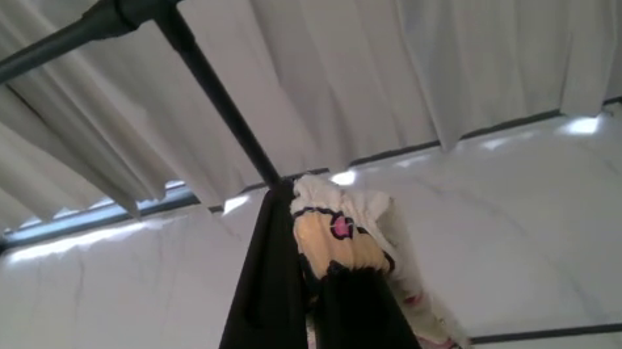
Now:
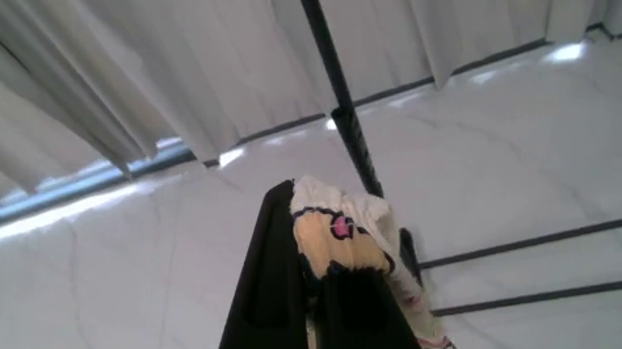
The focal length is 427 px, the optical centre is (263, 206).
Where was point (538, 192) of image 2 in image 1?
[537, 279]
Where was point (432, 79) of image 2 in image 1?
[438, 142]
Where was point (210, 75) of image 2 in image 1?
[215, 127]
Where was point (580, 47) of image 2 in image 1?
[597, 122]
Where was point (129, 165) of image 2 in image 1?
[138, 204]
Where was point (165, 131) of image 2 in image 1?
[172, 177]
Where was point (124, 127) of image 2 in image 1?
[131, 171]
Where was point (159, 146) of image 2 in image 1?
[168, 187]
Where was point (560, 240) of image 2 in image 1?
[554, 337]
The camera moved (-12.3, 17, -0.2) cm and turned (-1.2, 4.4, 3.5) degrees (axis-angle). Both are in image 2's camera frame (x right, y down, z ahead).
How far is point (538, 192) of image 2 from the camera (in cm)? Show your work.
In image 1: (537, 279)
Lens distortion: small
With the camera's turn undone = (537, 279) rotated by (1.2, -4.4, -3.5) degrees = (496, 252)
Disparity in y = 252 - 192 = 60 px
Pixels from centre = 252 - 206 = 46 px
Depth = (focal length · move down - pixels from centre · move ahead) / disparity = (427 · 17 - 46 · (-0.2)) / 60 = (7259 - (-9.2)) / 60 = 7268.2 / 60 = 121.1 cm
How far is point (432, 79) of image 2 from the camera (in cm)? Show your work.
In image 1: (438, 142)
Lens distortion: small
With the camera's turn undone = (438, 142) rotated by (1.2, -4.4, -3.5) degrees = (397, 125)
Disparity in y = 125 - 79 = 46 px
Pixels from centre = 125 - 206 = -81 px
Depth = (focal length · move down - pixels from centre · move ahead) / disparity = (427 · 17 - (-81) · (-0.2)) / 46 = (7259 - 16.2) / 46 = 7242.8 / 46 = 157.5 cm
